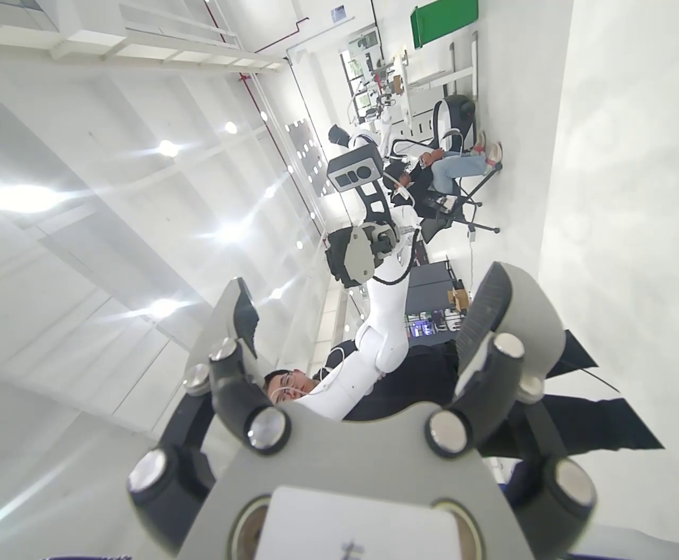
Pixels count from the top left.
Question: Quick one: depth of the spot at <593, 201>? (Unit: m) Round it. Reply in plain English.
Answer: Roughly 0.3m from the viewpoint.

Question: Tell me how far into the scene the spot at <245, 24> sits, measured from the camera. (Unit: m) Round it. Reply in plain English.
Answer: 4.9m.

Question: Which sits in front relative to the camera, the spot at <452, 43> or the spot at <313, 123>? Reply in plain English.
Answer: The spot at <452, 43> is closest.

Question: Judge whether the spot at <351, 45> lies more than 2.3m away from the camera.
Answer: yes

